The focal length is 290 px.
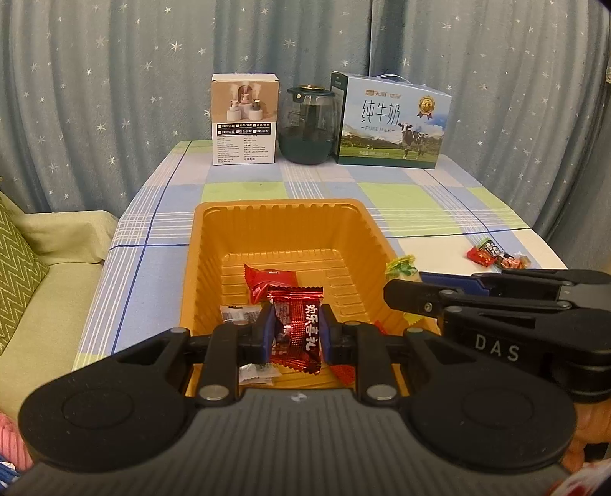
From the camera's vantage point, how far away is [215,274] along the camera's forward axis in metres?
0.31

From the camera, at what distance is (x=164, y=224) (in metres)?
0.40

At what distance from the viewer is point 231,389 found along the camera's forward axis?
0.06 metres

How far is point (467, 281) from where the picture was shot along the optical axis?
16.0 centimetres

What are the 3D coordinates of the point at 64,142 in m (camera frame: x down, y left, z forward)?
(-0.346, 0.802, 0.650)

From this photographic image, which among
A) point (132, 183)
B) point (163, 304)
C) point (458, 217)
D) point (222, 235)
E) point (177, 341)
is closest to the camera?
point (177, 341)

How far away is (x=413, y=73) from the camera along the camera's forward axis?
68.1 cm

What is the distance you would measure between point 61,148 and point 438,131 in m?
1.15

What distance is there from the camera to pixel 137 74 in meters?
0.58

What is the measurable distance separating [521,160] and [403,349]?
4.414 feet

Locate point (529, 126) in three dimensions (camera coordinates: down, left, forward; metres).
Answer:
(-0.509, -0.963, 0.862)

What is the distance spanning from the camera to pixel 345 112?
1.832ft

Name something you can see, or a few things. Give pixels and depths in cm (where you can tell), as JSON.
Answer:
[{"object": "orange tray", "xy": [283, 216], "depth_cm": 36.2}, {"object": "red foil candy", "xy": [295, 326], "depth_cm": 14.6}, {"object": "small pale wrapper", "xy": [240, 315], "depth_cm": 27.0}, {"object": "red packet", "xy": [268, 280]}]

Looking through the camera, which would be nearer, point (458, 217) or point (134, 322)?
point (134, 322)

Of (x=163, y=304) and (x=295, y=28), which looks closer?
(x=163, y=304)

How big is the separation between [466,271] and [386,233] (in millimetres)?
143

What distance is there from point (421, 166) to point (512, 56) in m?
0.70

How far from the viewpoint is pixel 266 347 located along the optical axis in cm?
9.7
